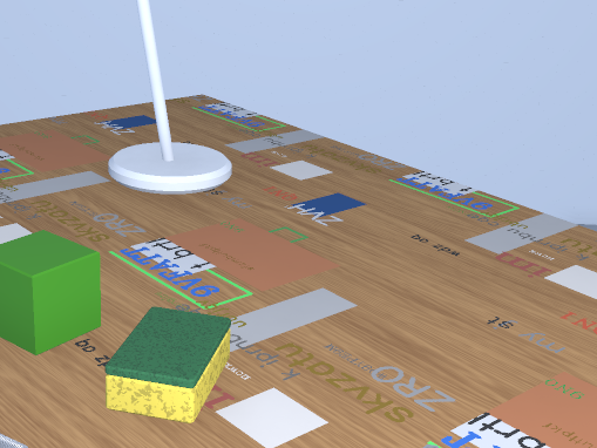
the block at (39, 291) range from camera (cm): 61.1
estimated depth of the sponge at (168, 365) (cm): 56.5
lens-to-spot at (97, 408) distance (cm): 57.1
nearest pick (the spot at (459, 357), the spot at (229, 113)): spot at (459, 357)
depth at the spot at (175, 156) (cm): 98.6
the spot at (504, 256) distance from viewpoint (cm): 83.9
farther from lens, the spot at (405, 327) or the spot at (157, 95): spot at (157, 95)
